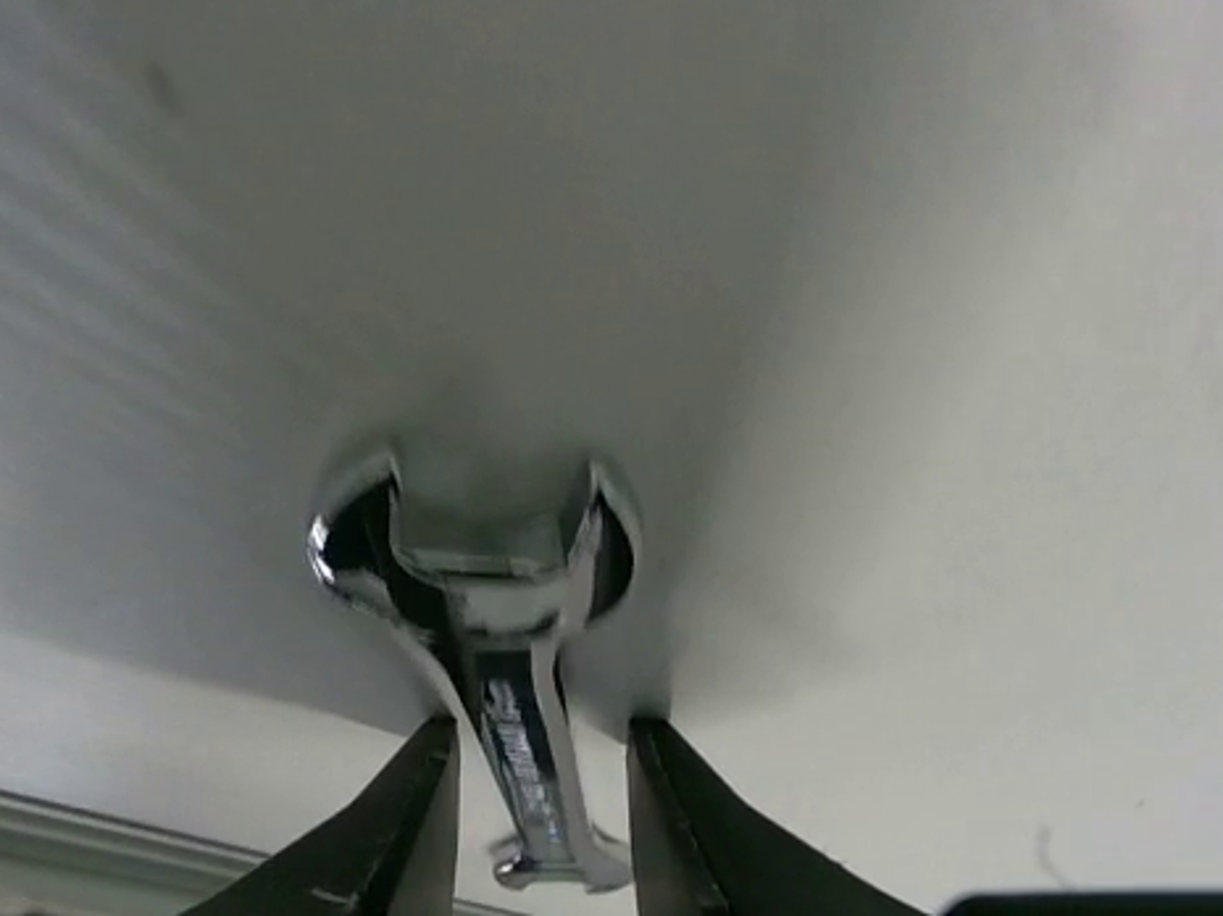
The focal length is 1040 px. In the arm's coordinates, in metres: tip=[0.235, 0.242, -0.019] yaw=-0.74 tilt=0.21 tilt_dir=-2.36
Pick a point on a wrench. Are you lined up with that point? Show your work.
Wrench: at (524, 740)
Spot straight below the gripper: (543, 735)
Offset right in the image ~ -0.003 m
Offset up in the image ~ 0.018 m
Image right, in the arm's axes = (cos(yaw), sin(yaw)) = (cos(-0.74), sin(-0.74)) = (0.738, -0.674)
Image up, in the arm's axes = (-sin(yaw), cos(yaw)) = (0.674, 0.738)
Move = offset right * image right + offset up * image up = -0.003 * (0.738, -0.674) + 0.018 * (0.674, 0.738) = (0.010, 0.015) m
New position = tip + move = (0.235, 0.242) + (0.010, 0.015) = (0.245, 0.257) m
Length of the move = sqrt(0.010**2 + 0.015**2) = 0.018 m
Lined up (within 0.02 m)? 0.018 < 0.02, so yes
